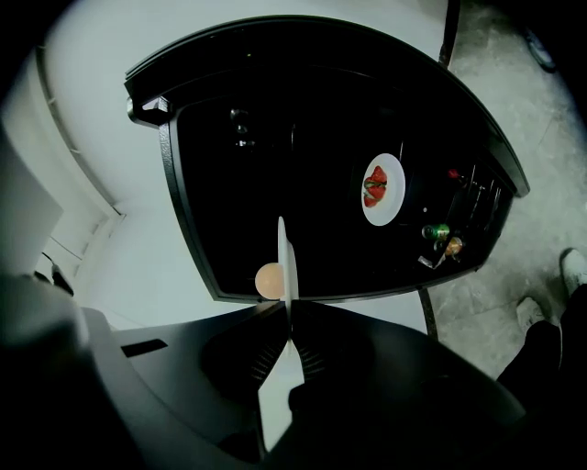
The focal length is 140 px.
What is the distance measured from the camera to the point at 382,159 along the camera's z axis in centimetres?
23.7

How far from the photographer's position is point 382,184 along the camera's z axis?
246 millimetres

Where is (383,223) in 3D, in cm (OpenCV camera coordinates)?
(18.3, -2.0, 24.9)

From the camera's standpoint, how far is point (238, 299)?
26.9cm

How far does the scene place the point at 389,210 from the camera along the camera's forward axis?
0.236 m

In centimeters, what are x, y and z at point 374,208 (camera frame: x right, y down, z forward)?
(18.9, -5.7, 29.0)

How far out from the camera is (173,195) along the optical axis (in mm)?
156

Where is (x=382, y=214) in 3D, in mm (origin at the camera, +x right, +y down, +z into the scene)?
(188, -40, 258)

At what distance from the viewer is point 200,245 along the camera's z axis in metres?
0.198

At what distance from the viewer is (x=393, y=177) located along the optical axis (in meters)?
0.219

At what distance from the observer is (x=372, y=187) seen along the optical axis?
261 mm

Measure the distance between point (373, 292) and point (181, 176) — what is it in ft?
1.354

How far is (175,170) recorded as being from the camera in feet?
0.457
